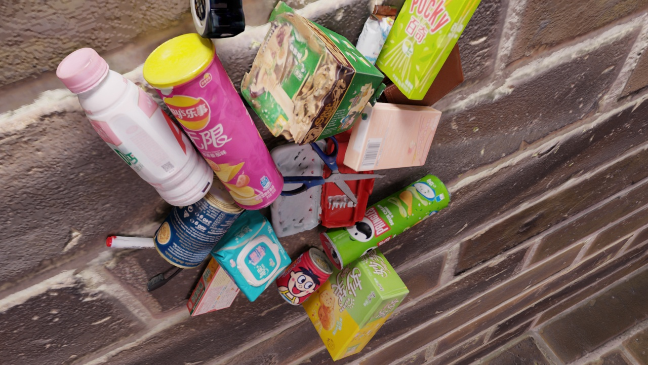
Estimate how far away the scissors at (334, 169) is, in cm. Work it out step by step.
Edge pixels: (334, 136), (287, 195)
Actual size across the view ≈ 10.3 cm
Size in the image = √((334 - 287)² + (195 - 136)²) = 75 px
Focal length ≈ 460 px
Depth = focal length × actual size / size in the image = 460 × 10.3 / 75 = 63.2 cm
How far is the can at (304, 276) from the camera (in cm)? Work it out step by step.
Edge pixels: (282, 297), (326, 256)
Actual size across the view ≈ 11.1 cm
Size in the image = √((326 - 282)² + (297 - 256)²) = 60 px
Depth = focal length × actual size / size in the image = 460 × 11.1 / 60 = 85.1 cm
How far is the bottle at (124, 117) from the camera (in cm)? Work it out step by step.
Edge pixels: (66, 57), (204, 196)
Actual size across the view ≈ 20.4 cm
Size in the image = √((204 - 66)² + (196 - 57)²) = 196 px
Depth = focal length × actual size / size in the image = 460 × 20.4 / 196 = 47.9 cm
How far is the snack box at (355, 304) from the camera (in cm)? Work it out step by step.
Edge pixels: (390, 265), (320, 337)
Actual size across the view ≈ 19.2 cm
Size in the image = √((390 - 320)² + (337 - 265)²) = 100 px
Depth = focal length × actual size / size in the image = 460 × 19.2 / 100 = 88.3 cm
